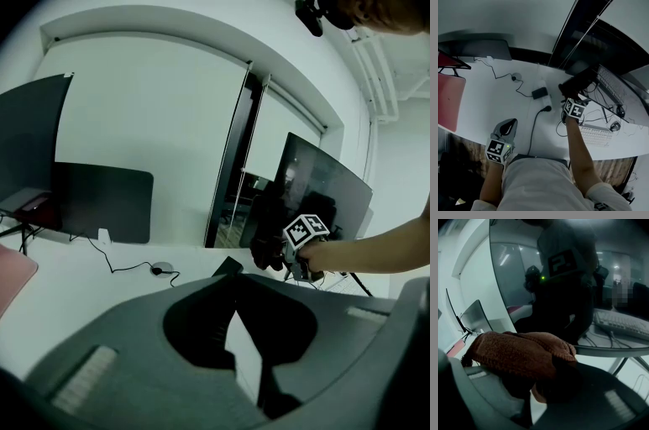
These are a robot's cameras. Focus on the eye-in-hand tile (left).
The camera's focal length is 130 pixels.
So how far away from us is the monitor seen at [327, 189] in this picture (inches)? About 13 in
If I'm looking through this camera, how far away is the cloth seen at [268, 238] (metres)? About 0.36 m
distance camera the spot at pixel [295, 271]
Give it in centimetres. About 27 cm
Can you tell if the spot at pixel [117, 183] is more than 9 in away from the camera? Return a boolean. True
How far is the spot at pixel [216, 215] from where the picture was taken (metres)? About 0.78 m
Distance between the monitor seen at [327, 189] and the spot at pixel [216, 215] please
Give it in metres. About 0.59 m
